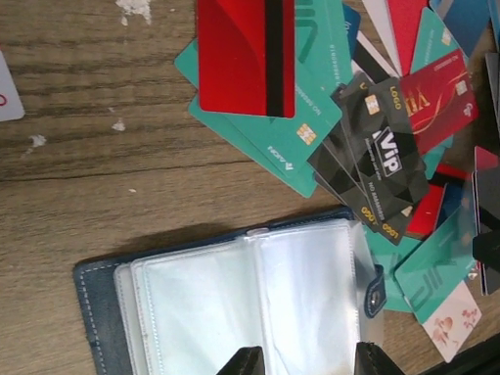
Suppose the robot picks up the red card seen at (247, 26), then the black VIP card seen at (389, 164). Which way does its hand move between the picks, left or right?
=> right
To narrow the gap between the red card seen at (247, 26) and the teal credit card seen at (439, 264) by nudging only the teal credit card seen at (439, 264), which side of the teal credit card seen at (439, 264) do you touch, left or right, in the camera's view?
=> right
